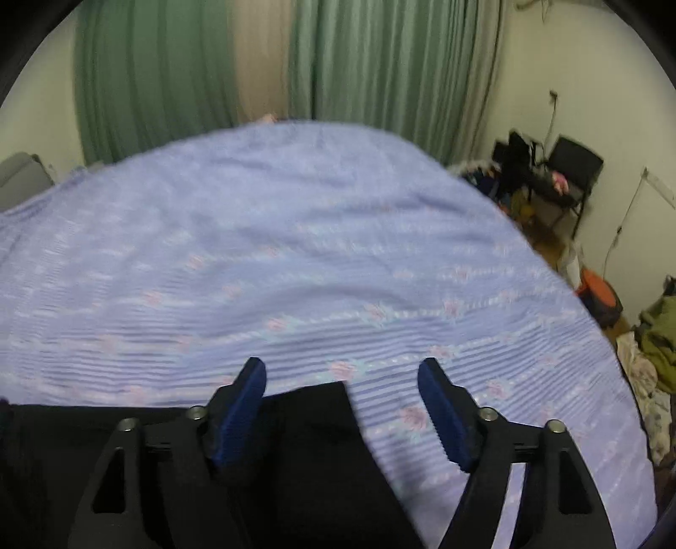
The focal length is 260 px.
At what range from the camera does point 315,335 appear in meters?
0.21

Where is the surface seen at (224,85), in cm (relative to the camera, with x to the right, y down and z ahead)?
(-76.1, -132.1, 118.8)

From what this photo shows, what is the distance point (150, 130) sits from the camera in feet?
4.06

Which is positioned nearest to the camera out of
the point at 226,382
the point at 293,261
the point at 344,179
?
the point at 226,382

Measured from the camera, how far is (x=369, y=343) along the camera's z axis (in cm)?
20.7

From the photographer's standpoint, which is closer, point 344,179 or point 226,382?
point 226,382

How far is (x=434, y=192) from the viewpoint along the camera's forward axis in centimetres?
44.1

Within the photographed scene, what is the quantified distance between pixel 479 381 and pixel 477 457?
159 mm

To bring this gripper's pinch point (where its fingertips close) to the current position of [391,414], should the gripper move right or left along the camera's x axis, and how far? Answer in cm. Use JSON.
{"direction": "right", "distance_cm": 3.4}

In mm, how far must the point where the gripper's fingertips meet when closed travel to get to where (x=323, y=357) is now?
68

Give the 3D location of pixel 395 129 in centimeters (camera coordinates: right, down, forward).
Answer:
(39.3, -116.2, 162.6)

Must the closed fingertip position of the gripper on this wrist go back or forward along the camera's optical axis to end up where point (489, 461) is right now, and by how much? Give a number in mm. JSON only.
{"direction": "back", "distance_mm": 80}

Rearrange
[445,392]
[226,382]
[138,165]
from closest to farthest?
[445,392] → [226,382] → [138,165]

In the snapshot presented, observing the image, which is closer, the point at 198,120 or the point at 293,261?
the point at 293,261

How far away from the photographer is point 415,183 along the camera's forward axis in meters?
0.46

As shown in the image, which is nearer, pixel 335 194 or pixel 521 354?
pixel 521 354

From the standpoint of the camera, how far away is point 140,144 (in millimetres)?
1276

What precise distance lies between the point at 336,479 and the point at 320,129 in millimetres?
923

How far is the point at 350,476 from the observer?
0.13m

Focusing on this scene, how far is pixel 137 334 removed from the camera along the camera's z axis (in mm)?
182

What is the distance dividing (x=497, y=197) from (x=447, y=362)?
1.93 meters

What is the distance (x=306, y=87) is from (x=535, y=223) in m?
1.90

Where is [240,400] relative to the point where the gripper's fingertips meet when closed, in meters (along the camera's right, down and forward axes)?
(-0.035, 0.001, -0.053)

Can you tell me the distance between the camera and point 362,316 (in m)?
0.23

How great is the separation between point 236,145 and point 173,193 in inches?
12.54

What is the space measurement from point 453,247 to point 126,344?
0.39 meters

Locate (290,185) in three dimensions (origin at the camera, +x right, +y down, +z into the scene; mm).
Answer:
(-85, -170, 401)
